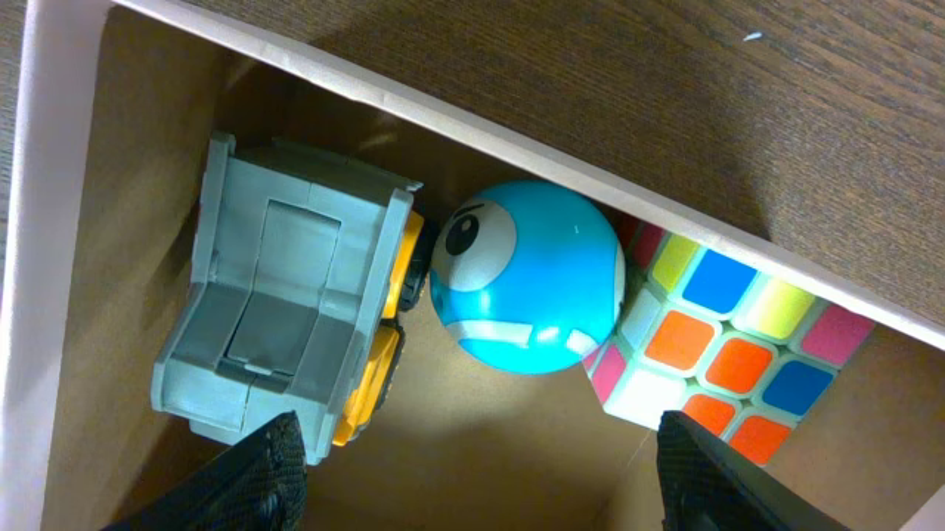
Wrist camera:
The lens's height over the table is 17.6 cm.
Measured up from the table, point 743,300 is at 5.7 cm.
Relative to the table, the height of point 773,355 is 5.6 cm.
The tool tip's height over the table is 9.7 cm.
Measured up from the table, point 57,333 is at 8.6 cm.
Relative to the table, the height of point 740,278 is 5.7 cm.
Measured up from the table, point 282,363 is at 7.1 cm.
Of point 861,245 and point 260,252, point 861,245 is lower.
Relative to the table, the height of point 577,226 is 4.8 cm.
